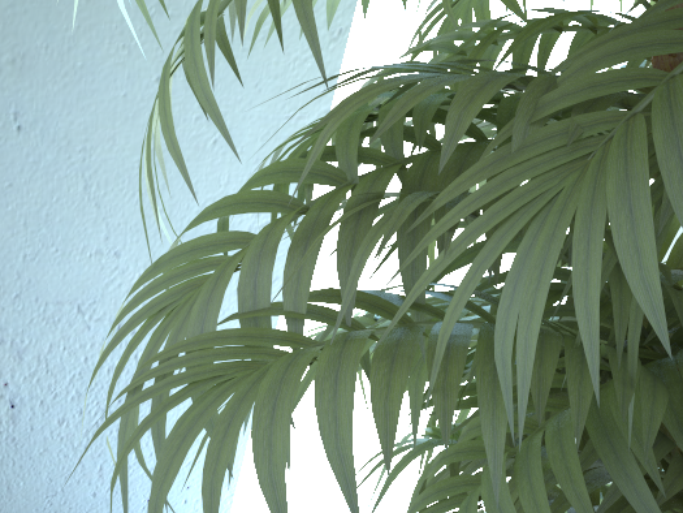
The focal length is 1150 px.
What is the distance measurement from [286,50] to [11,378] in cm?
75

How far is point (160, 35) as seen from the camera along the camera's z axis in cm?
151

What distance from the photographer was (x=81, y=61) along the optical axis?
150 cm

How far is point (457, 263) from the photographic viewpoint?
61 centimetres

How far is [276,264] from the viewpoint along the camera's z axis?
6.19 ft

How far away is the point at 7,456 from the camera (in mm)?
2040

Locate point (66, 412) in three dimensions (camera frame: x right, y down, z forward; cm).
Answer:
(-48, 27, 200)

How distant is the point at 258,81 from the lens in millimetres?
1608

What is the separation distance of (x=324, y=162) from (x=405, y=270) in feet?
0.23

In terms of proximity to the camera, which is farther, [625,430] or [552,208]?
[625,430]

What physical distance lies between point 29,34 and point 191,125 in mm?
278

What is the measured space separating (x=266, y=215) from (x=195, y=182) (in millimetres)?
141

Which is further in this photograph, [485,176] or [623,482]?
[623,482]

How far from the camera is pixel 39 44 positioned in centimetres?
147

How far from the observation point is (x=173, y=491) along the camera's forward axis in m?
2.26

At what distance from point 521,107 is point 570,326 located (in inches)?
8.8

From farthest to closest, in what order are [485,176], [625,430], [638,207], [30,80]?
[30,80], [625,430], [485,176], [638,207]

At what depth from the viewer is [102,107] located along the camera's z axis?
1563mm

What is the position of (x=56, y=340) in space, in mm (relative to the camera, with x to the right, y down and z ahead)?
(-464, 136, 1866)

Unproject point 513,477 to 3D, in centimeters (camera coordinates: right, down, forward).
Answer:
(10, 13, 69)

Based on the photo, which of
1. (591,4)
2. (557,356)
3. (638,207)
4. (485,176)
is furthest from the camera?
(591,4)

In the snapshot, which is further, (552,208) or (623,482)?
(623,482)

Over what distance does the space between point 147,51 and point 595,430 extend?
1101 millimetres
